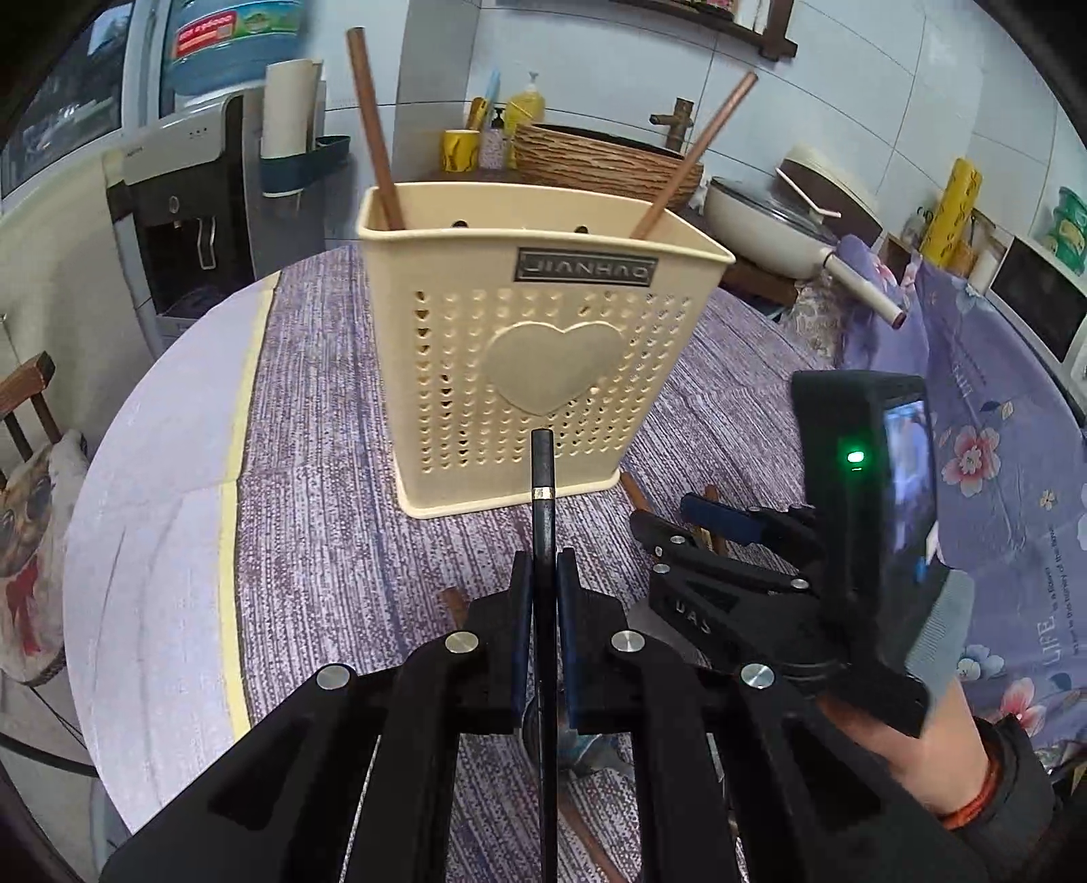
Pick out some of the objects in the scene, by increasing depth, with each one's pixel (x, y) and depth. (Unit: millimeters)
1. cream plastic basket: [503, 312]; 136 mm
2. brown wooden chopstick: [644, 227]; 179 mm
3. brown wooden chopstick: [456, 600]; 187 mm
4. white frying pan: [784, 241]; 562 mm
5. woven basket: [573, 158]; 564 mm
6. yellow soap bottle: [528, 106]; 735 mm
7. yellow cup: [460, 147]; 746 mm

